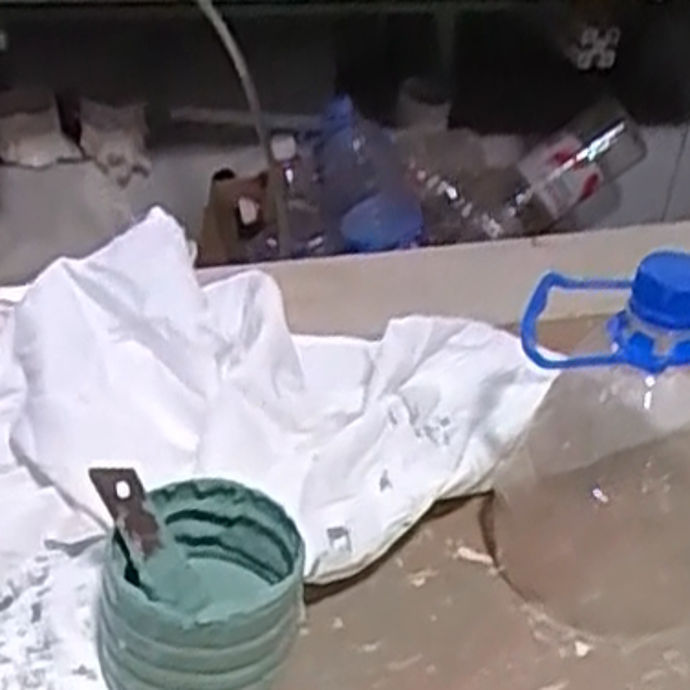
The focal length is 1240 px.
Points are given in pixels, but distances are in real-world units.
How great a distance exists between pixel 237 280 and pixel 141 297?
7.7cm

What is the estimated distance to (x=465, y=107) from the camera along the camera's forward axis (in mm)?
1695

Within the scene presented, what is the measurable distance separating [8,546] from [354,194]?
1052 millimetres

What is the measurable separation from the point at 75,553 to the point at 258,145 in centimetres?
100.9

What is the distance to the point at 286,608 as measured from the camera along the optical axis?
401 millimetres

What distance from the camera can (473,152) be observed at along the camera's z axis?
1.509 metres

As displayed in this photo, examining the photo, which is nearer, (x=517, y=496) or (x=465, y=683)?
(x=465, y=683)

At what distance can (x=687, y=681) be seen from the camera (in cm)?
45.6

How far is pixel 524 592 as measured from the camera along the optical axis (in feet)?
1.623

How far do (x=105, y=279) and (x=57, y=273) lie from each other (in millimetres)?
22

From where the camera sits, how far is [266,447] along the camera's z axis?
47.9 cm

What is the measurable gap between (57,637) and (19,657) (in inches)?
0.59

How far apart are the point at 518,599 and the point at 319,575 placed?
0.092 m

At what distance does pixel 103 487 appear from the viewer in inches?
16.28

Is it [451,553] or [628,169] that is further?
[628,169]

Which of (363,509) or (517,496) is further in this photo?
(517,496)

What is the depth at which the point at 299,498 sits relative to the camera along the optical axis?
457mm

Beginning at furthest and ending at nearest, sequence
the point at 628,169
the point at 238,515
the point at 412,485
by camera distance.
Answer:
the point at 628,169 → the point at 412,485 → the point at 238,515

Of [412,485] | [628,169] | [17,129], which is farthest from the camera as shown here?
[628,169]

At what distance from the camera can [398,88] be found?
1682 mm

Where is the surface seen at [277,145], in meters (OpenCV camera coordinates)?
(-0.076, -0.225, 1.411)

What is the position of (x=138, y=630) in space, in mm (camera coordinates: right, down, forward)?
(-66, 92, 397)

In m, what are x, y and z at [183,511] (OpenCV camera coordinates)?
(-0.057, 0.059, 0.437)
